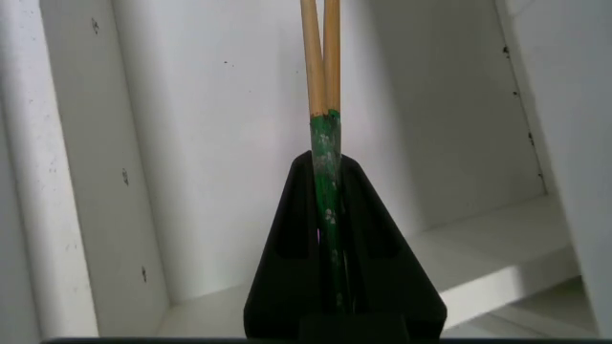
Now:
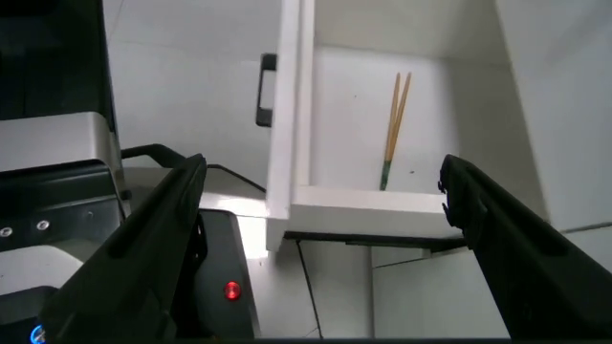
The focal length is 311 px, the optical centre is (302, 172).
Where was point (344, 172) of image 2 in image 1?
[232, 206]
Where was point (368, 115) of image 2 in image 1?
[252, 92]
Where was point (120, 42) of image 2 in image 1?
out of view
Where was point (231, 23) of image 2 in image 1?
out of view
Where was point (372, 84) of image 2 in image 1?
[248, 33]
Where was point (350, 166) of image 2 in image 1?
[239, 193]
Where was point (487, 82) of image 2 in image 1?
out of view
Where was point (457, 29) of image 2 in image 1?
out of view
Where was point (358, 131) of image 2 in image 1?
[240, 126]
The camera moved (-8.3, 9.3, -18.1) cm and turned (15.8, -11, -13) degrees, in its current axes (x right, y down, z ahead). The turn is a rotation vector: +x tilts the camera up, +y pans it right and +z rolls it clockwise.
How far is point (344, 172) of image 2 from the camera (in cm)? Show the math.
Same point in image 1: (232, 206)
Lens distortion: small
Corrected for the turn = (232, 206) rotated by (-15.8, 11, 13) degrees = (274, 284)
Disparity in y = 284 - 172 = 112 px
Pixels from centre = 284 - 172 = 112 px
Depth = (focal length * move down - pixels from centre * move ahead) / disparity = (311 * 9.3 - 112 * (-18.1)) / 112 = (2892.3 - (-2027.2)) / 112 = 4919.5 / 112 = 43.9 cm
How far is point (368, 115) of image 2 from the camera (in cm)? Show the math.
Same point in image 1: (252, 92)
Lens distortion: small
Corrected for the turn = (252, 92) rotated by (-15.8, 11, 13) degrees = (322, 177)
Disparity in y = 177 - 115 = 62 px
Pixels from centre = 177 - 172 = 5 px
Depth = (focal length * move down - pixels from centre * move ahead) / disparity = (311 * 9.3 - 5 * (-18.1)) / 62 = (2892.3 - (-90.5)) / 62 = 2982.8 / 62 = 48.1 cm
